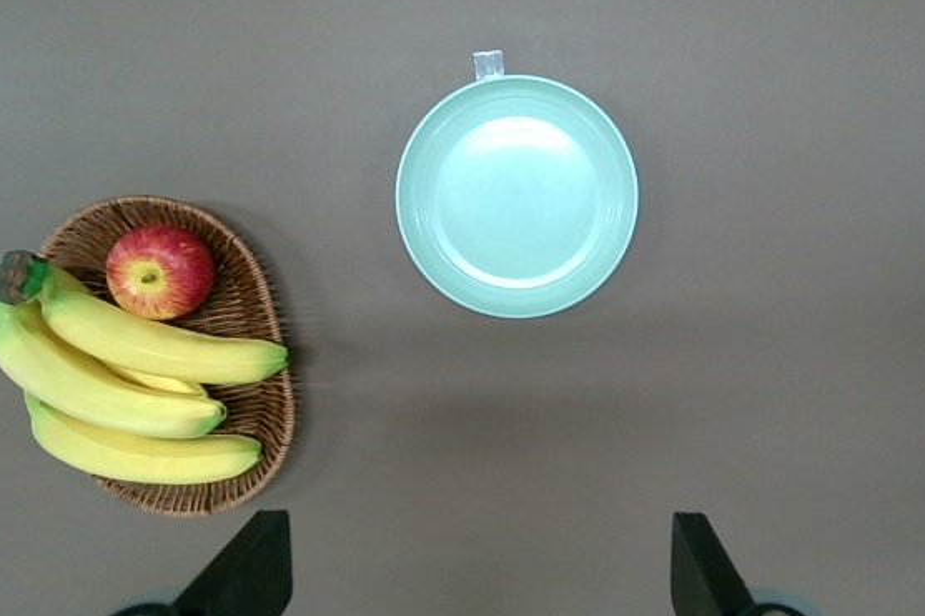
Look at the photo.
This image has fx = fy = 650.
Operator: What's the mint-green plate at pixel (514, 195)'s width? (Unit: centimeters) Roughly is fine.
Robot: approximately 20 centimeters
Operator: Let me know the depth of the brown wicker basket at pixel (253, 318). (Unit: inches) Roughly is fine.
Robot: approximately 21 inches
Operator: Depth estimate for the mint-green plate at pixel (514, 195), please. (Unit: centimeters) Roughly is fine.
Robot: approximately 54 centimeters
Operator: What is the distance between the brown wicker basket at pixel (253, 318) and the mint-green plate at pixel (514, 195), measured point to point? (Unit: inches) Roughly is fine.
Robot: approximately 10 inches
